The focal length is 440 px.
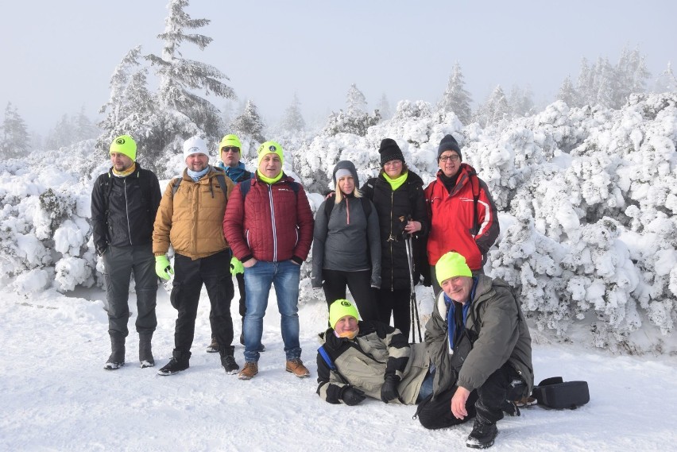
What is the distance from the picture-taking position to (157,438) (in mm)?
3305

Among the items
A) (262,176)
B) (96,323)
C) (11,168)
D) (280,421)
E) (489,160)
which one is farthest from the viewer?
(11,168)

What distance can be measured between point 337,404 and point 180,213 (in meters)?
2.47

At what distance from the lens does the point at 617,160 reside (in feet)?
33.7

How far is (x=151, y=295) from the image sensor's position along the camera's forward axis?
499 cm

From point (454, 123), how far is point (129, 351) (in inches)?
403

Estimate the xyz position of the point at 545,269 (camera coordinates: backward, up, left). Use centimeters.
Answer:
(-741, -73, -347)

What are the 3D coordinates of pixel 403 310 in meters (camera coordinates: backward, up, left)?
(-4.95, -0.94, -0.72)

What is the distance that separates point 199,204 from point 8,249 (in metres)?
5.92

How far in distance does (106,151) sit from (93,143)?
2242 centimetres

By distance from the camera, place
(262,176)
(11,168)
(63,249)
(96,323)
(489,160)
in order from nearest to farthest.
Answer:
(262,176)
(96,323)
(63,249)
(489,160)
(11,168)

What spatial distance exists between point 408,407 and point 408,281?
1.34 m

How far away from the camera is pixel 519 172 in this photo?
10.6 m

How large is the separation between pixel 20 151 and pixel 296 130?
33.6 metres

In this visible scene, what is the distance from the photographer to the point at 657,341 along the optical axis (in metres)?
7.43

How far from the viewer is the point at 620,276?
23.5 ft

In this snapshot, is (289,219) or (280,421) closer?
(280,421)

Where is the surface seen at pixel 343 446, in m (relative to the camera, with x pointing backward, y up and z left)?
(-3.20, -1.60, -0.04)

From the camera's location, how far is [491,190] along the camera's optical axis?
33.7 feet

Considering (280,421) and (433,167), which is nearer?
(280,421)

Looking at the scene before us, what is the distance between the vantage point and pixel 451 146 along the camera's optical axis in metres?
4.63

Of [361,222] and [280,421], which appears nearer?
[280,421]

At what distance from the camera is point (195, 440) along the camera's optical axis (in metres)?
3.30
